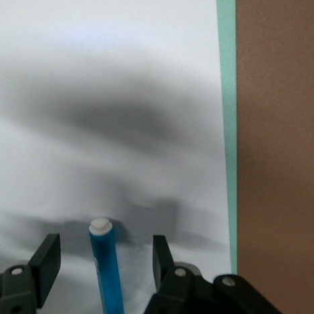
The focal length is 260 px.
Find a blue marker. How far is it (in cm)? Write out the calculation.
Location: (105, 274)
Edges: (95, 267), (117, 264)
Apparent span = √((117 − 95)² + (267 − 264)²) = 22 px
Actual span ≈ 1.5 cm
Distance = focal length × actual span ÷ apparent span = 260 × 1.5 ÷ 22 = 17.7 cm
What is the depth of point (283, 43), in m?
0.144
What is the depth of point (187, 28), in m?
0.142
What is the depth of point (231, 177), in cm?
16.6
